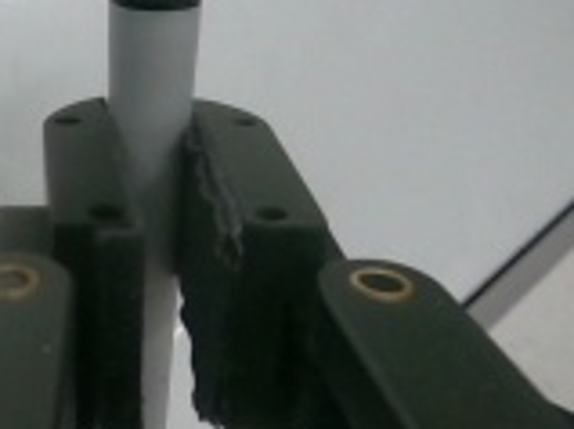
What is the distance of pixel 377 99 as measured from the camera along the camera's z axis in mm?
218

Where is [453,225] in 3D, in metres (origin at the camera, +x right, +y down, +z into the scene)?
(0.044, 0.003, 0.236)

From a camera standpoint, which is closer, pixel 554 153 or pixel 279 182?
pixel 279 182

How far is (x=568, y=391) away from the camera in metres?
0.27

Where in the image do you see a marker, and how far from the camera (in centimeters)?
(153, 113), 10.2 centimeters

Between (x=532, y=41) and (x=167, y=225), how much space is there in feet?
0.61

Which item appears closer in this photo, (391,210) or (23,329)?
(23,329)

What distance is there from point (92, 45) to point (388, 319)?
109mm

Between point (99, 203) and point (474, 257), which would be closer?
point (99, 203)

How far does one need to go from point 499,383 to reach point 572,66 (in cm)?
22.4

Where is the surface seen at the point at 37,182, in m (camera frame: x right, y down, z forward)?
(-0.050, -0.007, 0.154)

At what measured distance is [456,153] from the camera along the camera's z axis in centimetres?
23.9

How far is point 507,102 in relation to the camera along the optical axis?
254mm

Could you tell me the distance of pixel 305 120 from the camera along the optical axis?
20.2 centimetres

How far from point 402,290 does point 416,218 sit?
0.14 meters

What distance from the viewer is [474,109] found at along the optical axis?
9.60 inches

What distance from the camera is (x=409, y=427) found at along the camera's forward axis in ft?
0.21

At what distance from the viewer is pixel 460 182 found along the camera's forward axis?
23.9 centimetres
